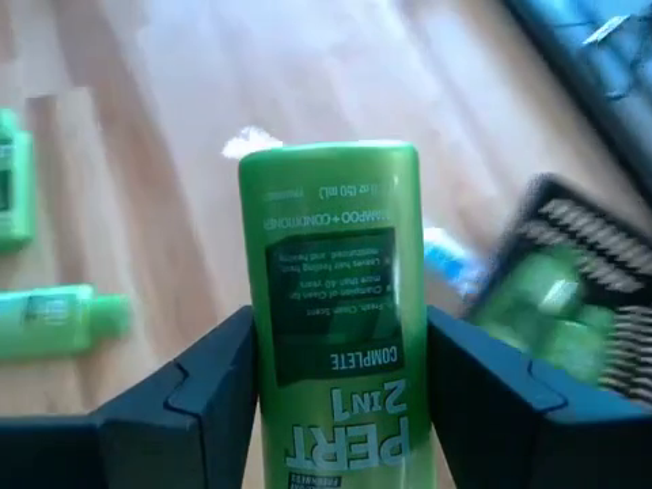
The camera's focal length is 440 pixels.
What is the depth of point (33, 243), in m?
0.274
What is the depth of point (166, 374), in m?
0.069
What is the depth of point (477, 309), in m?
0.248
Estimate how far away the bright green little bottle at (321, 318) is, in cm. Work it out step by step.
True size ~ 3.4 cm
Edge pixels: (255, 322), (425, 313)
Size in pixels = sqrt((425 - 255)**2 + (322 - 313)**2) = 170 px
Depth = focal length * true size / size in pixels = 440 * 3.4 / 170 = 8.8 cm
